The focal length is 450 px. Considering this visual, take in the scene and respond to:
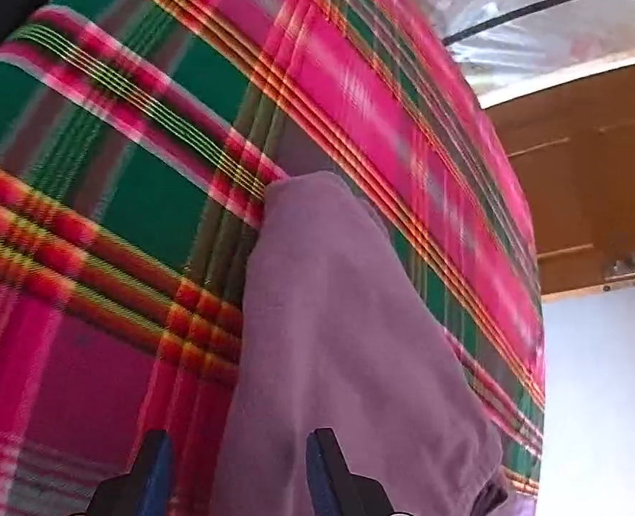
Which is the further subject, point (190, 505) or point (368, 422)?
point (368, 422)

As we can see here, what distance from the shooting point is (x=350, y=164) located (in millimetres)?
264

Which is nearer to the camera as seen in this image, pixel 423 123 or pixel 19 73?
pixel 19 73

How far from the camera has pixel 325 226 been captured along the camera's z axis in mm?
172

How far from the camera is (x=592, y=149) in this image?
4.539 feet

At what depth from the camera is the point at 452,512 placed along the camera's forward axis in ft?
0.71

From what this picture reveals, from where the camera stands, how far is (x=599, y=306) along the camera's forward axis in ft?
4.34

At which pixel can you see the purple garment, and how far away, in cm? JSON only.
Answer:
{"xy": [334, 377], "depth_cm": 16.6}

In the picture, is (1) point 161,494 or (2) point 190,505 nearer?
(1) point 161,494

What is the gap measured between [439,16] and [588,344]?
4.309ft

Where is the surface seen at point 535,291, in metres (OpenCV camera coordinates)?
(0.374, 0.044, 0.696)

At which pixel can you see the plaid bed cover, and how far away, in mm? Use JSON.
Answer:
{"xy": [45, 290], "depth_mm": 111}

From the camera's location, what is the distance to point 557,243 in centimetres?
128.8

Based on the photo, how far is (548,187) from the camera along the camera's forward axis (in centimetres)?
142.7

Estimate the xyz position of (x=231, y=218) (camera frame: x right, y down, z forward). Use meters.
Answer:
(-0.034, -0.016, 0.177)

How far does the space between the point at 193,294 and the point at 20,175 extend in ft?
0.24

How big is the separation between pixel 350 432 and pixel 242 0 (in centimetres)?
23.1

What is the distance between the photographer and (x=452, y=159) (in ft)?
1.45

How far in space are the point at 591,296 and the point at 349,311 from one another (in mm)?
1523
